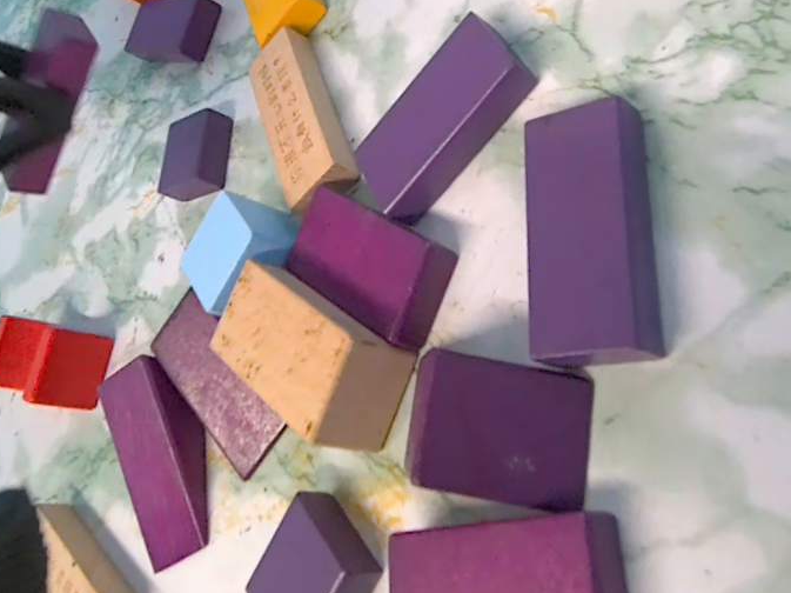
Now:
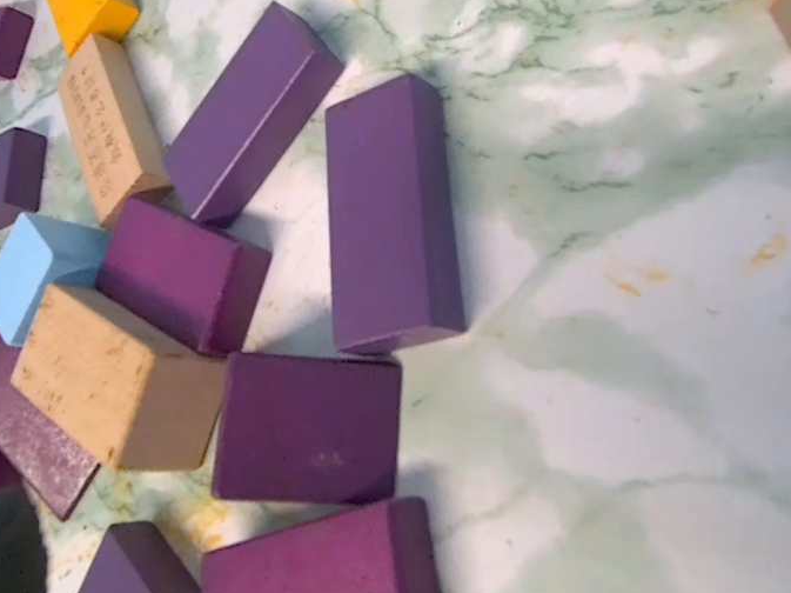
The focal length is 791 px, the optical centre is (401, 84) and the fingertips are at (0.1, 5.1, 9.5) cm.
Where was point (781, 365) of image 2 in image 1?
out of view
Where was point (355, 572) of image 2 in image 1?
[549, 576]
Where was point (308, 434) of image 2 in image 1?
[500, 437]
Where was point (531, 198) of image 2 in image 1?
[741, 232]
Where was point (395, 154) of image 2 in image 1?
[597, 174]
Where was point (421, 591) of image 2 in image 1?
out of view
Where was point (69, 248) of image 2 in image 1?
[263, 228]
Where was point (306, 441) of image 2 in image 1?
[498, 443]
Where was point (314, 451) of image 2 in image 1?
[506, 453]
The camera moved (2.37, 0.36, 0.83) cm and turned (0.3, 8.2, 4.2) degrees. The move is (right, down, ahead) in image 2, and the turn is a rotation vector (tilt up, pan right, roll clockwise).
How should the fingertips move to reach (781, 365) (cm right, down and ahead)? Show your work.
Match in image 1: out of view, so can't triangulate
Depth by eye: about 14.5 cm
Right of the camera: about 6.9 cm
Down from the camera: about 4.8 cm
Offset = (right, down, depth) - fingertips = (6.9, 4.8, 14.5) - (0.1, 5.1, 9.5) = (6.8, -0.3, 5.0) cm
Would closing now pinch that exact spot? no
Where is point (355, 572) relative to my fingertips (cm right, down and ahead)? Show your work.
Match in image 1: (549, 576)
Lens distortion: small
With the camera's turn undone = (549, 576) rotated by (-0.3, -8.2, -4.2) degrees = (469, 564)
Disparity in x = 469 - 355 = 114 px
Pixels from centre = 469 - 401 = 68 px
Depth = (focal length * move right - pixels from centre * move ahead) / disparity = (791 * 2.37 - 68 * 0.83) / 114 = (1874.67 - 56.44) / 114 = 1818.23 / 114 = 15.9 cm
Right of the camera: about -0.9 cm
Down from the camera: about 9.2 cm
Offset = (right, down, depth) - fingertips = (-0.9, 9.2, 15.9) - (0.1, 5.1, 9.5) = (-1.0, 4.1, 6.4) cm
Would closing now pinch that exact spot? no
